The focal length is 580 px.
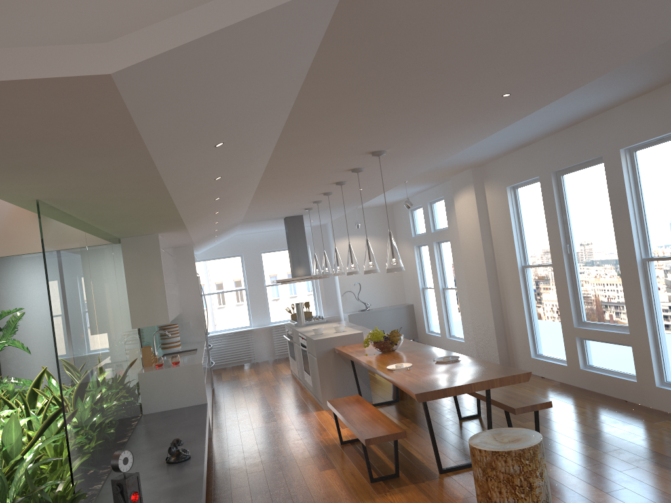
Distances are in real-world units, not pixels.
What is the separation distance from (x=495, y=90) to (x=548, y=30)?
84cm

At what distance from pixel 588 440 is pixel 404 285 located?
7010mm

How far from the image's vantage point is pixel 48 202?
352cm

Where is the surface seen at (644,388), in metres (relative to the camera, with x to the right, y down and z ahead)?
(2.80, 1.24, 5.28)

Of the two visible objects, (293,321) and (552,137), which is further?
(293,321)

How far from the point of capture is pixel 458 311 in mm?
9331

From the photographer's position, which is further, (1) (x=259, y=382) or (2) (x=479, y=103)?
(1) (x=259, y=382)

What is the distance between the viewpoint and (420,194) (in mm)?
10080

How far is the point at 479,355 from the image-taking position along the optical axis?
27.3ft

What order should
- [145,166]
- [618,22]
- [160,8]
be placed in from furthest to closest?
[145,166]
[618,22]
[160,8]

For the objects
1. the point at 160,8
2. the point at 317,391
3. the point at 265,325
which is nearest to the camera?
the point at 160,8

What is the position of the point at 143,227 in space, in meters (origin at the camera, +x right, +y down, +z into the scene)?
(-1.83, -0.23, 5.53)

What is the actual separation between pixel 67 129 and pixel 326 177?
12.3 ft

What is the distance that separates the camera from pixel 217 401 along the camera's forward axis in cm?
814

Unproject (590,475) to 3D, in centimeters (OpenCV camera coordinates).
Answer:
(173, 152, 394)

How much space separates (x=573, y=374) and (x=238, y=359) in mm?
6807

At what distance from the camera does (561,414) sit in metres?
5.37

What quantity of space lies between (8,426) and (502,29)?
350cm

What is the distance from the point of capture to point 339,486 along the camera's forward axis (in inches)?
172

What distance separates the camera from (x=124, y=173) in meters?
2.98

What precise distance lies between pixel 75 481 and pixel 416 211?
8.09 metres

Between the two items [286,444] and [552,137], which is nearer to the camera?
[286,444]

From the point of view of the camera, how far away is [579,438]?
4.69 meters
